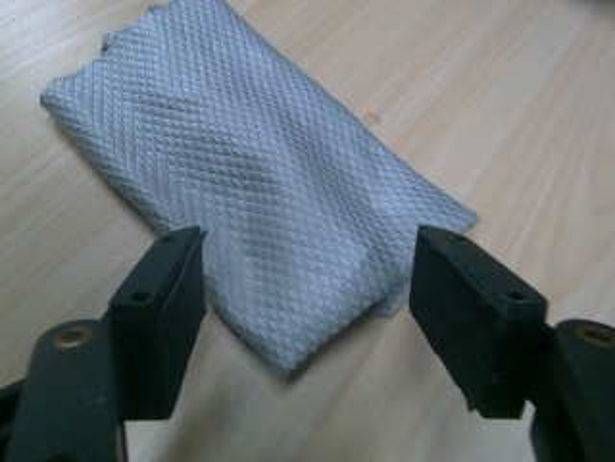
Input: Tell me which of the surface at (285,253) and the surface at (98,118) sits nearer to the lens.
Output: the surface at (285,253)
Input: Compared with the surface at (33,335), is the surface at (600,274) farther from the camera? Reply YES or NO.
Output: YES
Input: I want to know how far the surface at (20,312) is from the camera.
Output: about 10.7 cm
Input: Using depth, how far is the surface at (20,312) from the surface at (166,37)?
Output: about 10.9 cm
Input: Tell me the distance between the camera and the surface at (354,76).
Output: about 16.7 cm
